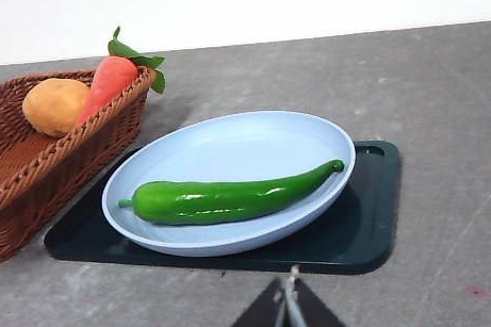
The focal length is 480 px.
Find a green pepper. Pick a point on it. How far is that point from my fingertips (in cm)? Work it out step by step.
Where the fingertips would meet: at (290, 312), depth: about 12.3 cm
Green pepper: at (231, 199), depth: about 34.1 cm
Ahead = object depth - fingertip depth = 34.1 - 12.3 = 21.8 cm
Right of the fingertips: about -4.0 cm
Down from the fingertips: about -2.8 cm
Straight-line distance = sqrt(ahead^2 + right^2 + down^2) = sqrt(21.8^2 + (-4.0)^2 + (-2.8)^2) = 22.3 cm
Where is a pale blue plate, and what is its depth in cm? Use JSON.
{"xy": [257, 141], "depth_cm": 44.1}
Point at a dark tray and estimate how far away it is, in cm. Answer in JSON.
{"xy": [370, 210], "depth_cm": 34.7}
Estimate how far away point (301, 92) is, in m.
0.562
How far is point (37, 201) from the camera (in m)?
0.375
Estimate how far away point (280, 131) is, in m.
0.438
